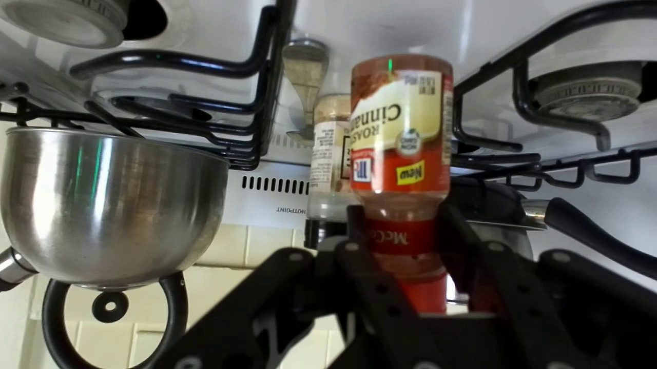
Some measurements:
Quick one: point (x=456, y=85) nearer the lens than the cinnamon bottle at (x=400, y=134)?
1) Yes 2) No
2) No
Given 20 centimeters, is point (x=20, y=141) nearer the camera than that?
1) Yes 2) No
2) No
What is the range offset of point (x=138, y=310) behind point (x=159, y=348)?
1) 15.6 centimeters 2) 27.6 centimeters
2) 27.6 centimeters
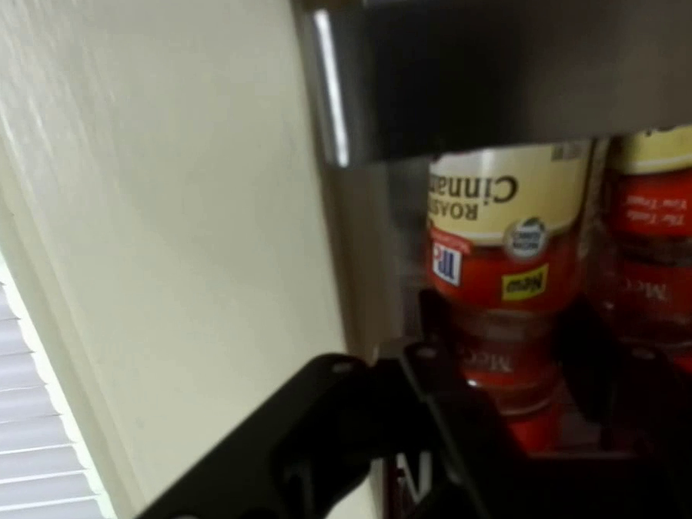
Quick one: point (x=61, y=486) nearer the lens than point (x=237, y=380)?
1) No 2) Yes
1) No
Given 7 centimeters, is the similar red bottle at (x=671, y=208) nearer the camera than that?
1) Yes 2) No
2) No
What is the range offset of point (x=61, y=463) behind point (x=613, y=439)?
1) 24.4 centimeters 2) 46.9 centimeters
1) 24.4 centimeters
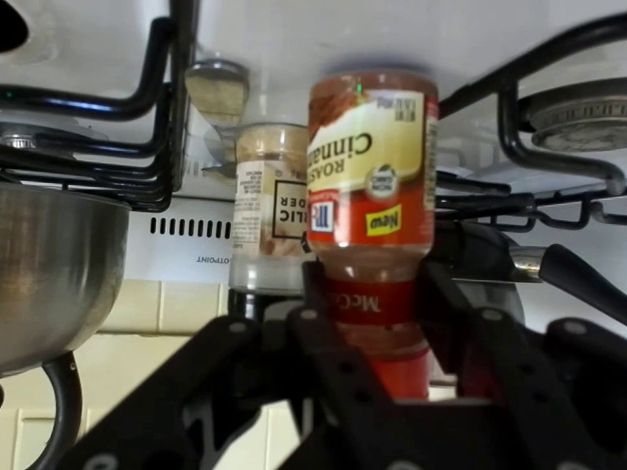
Quick one: the metal spoon at (x=217, y=94) nearer the lens than the bottle at (x=373, y=164)?
1) No 2) Yes
1) No
Given 50 centimeters, is the black-capped garlic jar at (x=269, y=208) nearer the camera than that?
1) Yes 2) No
1) Yes
What is the range offset of point (x=2, y=446) behind point (x=479, y=262)?
1) 45.7 centimeters 2) 23.1 centimeters
2) 23.1 centimeters
